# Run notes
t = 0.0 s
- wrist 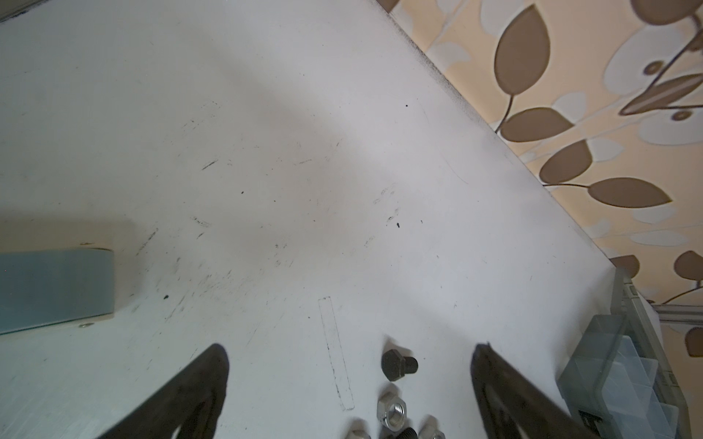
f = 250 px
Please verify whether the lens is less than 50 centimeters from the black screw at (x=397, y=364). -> Yes.
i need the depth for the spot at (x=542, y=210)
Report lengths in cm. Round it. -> 46 centimeters.
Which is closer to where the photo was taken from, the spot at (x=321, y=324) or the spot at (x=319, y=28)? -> The spot at (x=321, y=324).
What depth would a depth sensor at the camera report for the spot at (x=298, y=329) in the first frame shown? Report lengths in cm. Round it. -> 20 centimeters.
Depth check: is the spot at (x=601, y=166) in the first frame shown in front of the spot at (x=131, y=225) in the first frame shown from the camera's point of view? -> No.
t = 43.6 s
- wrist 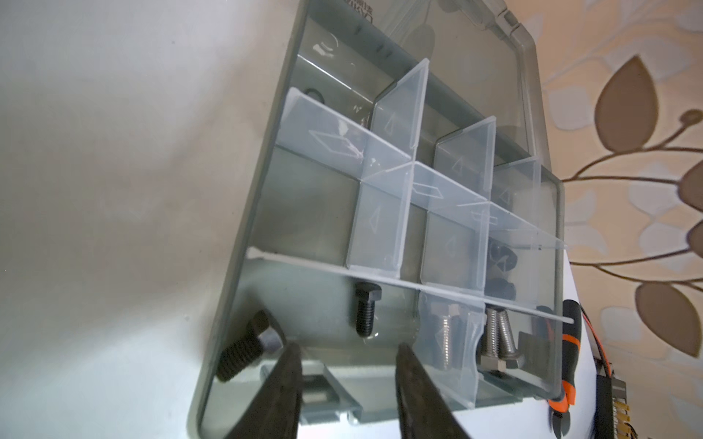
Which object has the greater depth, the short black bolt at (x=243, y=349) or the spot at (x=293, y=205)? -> The spot at (x=293, y=205).
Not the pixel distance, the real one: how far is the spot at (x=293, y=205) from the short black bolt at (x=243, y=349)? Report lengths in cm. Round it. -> 8 centimeters.
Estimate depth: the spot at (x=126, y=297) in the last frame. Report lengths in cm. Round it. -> 12 centimeters.
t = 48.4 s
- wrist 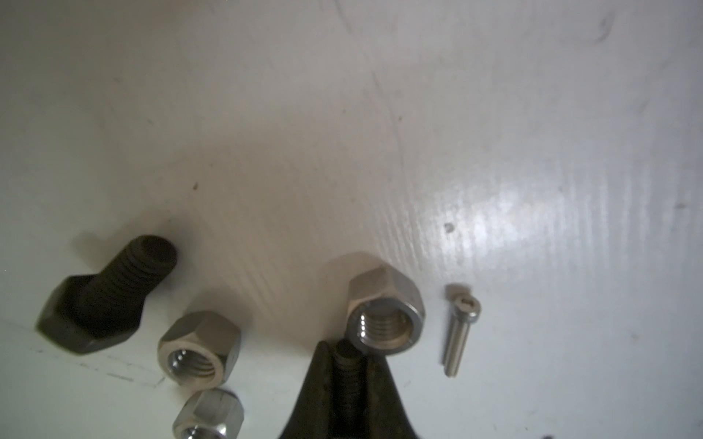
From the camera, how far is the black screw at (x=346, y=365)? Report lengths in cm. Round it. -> 8 centimeters.
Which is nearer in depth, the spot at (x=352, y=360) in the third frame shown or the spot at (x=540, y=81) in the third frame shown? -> The spot at (x=540, y=81) in the third frame shown.
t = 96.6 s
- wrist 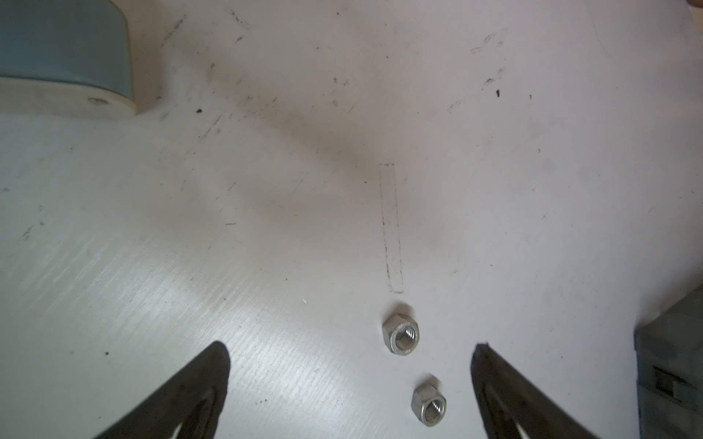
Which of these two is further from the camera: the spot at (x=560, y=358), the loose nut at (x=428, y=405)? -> The spot at (x=560, y=358).
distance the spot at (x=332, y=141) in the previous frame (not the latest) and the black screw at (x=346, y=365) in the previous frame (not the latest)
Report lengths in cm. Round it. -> 7 centimeters.
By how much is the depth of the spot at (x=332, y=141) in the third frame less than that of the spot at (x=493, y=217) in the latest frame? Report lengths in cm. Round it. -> 14 centimeters.
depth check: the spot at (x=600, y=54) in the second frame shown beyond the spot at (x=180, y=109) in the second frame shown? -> Yes.
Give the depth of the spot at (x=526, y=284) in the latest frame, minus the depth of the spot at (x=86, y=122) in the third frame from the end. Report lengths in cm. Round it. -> 12 centimeters.
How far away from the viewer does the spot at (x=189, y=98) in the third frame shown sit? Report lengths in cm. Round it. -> 6 centimeters.
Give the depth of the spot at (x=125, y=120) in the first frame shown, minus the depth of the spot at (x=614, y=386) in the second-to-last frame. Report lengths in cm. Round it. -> 8 centimeters.
